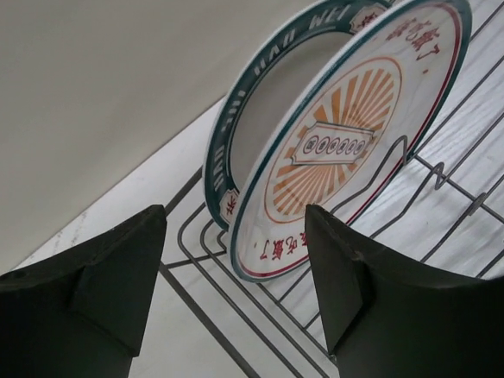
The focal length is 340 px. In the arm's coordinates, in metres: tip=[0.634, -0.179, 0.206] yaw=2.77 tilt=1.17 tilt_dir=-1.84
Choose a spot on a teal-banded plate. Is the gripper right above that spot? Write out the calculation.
Teal-banded plate: at (226, 154)
Where the gripper would land: (284, 241)
Error right in the image: about -0.013 m
Error up in the image: about 0.038 m
Image right, in the arm's axes = (cos(yaw), sin(yaw)) = (cos(2.77), sin(2.77)) = (-0.932, 0.363)
Image up, in the arm's axes = (-sin(yaw), cos(yaw)) = (-0.363, -0.932)
Move = error right * image right + error up * image up = -0.013 * (-0.932, 0.363) + 0.038 * (-0.363, -0.932) = (-0.002, -0.040) m
New position = tip + move = (0.634, -0.179) + (-0.002, -0.040) = (0.632, -0.219) m
Length of the move = sqrt((-0.002)^2 + (-0.040)^2) = 0.040 m
Lined up (within 0.02 m)? 0.040 >= 0.02, so no
